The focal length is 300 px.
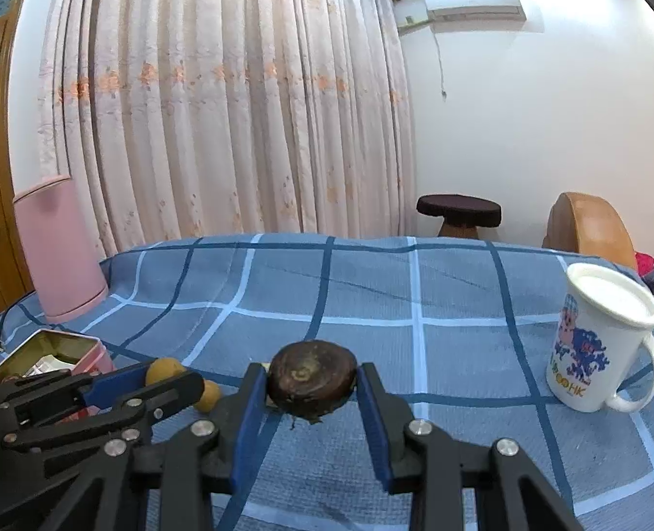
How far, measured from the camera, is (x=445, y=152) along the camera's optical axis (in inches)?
87.02

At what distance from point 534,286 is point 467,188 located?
2242mm

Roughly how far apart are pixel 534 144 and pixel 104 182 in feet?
8.576

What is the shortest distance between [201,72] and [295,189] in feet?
2.499

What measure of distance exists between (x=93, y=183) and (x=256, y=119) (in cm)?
79.5

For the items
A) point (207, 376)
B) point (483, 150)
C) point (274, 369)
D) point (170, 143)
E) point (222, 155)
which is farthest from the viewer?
point (483, 150)

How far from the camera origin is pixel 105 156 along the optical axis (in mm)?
803

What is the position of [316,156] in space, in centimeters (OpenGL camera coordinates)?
(-5.3, 60.6, -157.4)

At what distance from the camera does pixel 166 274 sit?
0.399 meters

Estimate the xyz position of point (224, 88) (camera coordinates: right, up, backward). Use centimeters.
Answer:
(-42.6, 78.4, -107.8)

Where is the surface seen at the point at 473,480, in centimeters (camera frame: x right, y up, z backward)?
(4.1, -5.6, -5.8)

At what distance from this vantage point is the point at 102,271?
459mm

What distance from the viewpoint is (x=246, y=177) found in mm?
1300

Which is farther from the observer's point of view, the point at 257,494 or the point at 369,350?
the point at 369,350

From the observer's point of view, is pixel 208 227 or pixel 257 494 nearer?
pixel 257 494

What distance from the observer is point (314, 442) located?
0.169 m

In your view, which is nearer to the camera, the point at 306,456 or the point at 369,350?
the point at 306,456

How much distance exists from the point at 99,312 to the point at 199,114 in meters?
1.050

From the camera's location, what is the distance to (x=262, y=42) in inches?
43.90

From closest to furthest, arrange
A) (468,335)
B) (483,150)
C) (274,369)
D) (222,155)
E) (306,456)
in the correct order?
1. (274,369)
2. (306,456)
3. (468,335)
4. (222,155)
5. (483,150)

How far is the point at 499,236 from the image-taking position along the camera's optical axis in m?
2.162

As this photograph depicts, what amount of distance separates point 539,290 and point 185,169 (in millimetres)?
1214

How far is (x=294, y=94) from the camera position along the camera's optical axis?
1356mm
